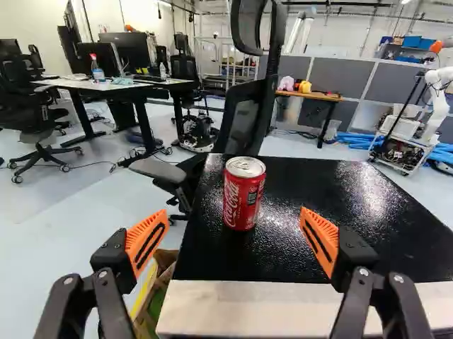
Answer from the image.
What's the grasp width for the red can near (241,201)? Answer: 0.053 m
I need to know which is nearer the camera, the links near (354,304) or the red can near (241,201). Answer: the links
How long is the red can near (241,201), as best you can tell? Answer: 0.116 m
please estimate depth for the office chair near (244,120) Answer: 0.622 m
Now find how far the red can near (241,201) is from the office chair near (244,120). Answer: 0.460 m
